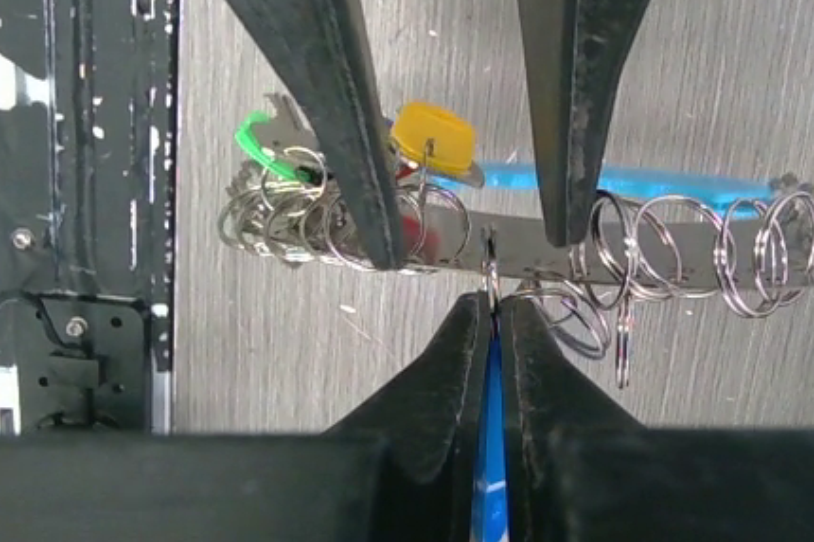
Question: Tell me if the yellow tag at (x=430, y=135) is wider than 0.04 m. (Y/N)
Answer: N

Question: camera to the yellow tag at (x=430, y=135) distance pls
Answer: 6.9 in

